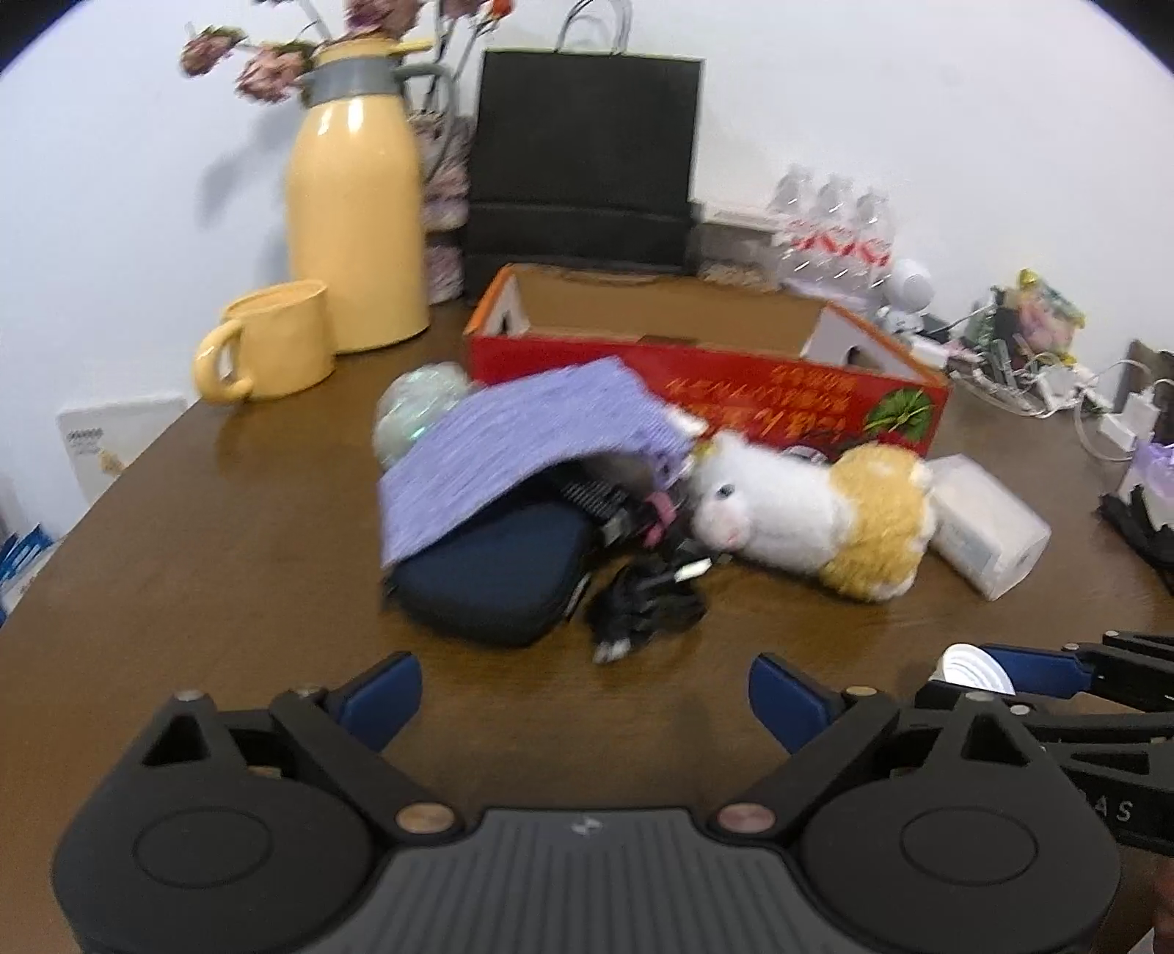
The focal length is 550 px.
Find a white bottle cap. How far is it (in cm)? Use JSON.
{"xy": [963, 664], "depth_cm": 17.5}
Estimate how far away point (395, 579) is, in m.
0.200
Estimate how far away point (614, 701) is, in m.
0.193
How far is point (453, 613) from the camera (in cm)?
19.2
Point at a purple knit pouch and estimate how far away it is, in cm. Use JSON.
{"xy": [507, 432], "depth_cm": 23.0}
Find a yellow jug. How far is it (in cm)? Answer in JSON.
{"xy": [352, 180], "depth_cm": 37.0}
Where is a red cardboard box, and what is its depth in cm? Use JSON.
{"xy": [784, 369], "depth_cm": 30.6}
